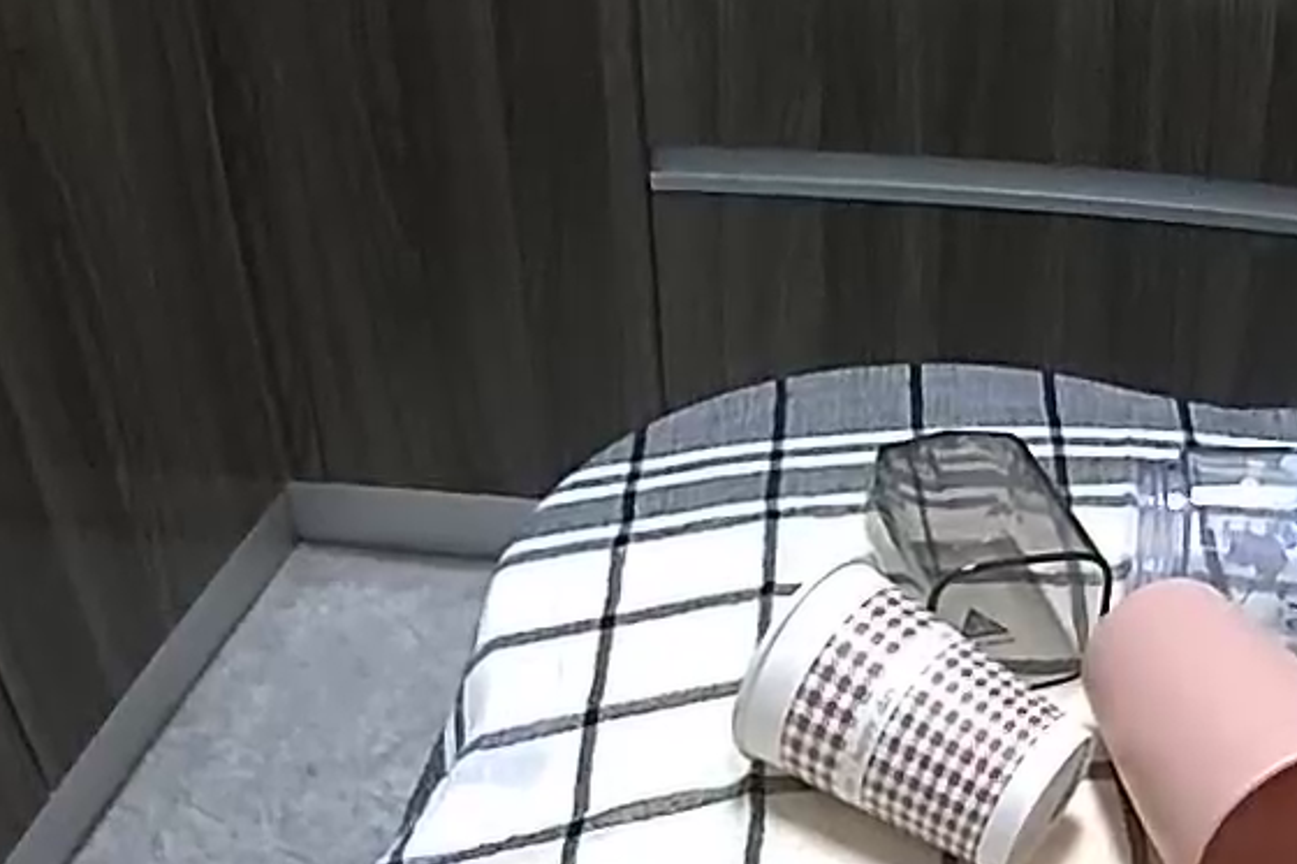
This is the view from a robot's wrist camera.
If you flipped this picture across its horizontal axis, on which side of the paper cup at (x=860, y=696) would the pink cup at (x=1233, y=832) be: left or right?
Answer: right
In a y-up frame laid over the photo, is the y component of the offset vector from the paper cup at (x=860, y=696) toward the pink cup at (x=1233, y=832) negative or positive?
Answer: negative
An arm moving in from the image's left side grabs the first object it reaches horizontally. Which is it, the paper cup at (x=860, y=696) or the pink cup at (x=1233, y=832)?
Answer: the paper cup
